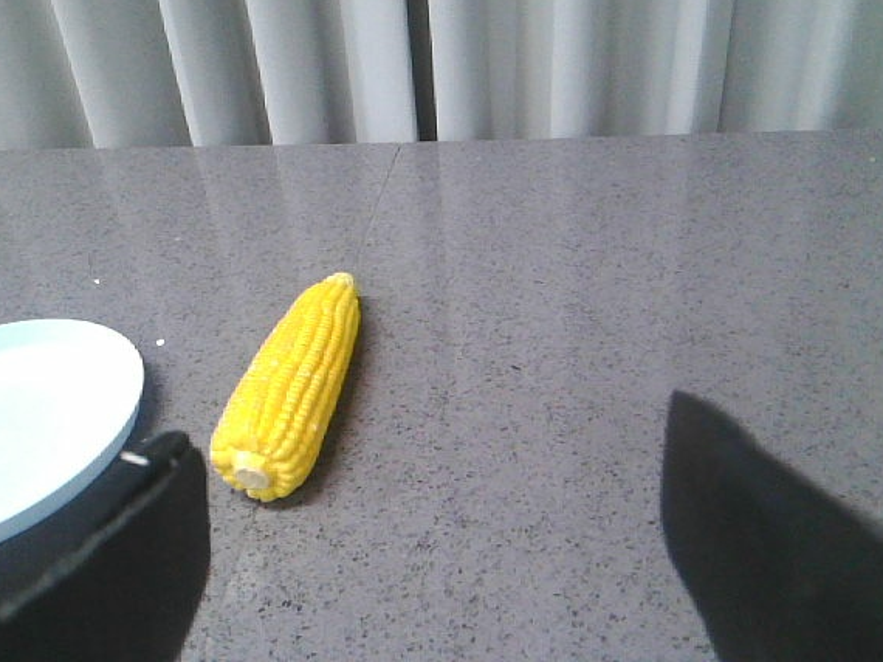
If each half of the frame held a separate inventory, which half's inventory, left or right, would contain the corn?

Left.

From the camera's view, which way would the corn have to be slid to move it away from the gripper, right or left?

Left.

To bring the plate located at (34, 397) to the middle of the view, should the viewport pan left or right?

Left.

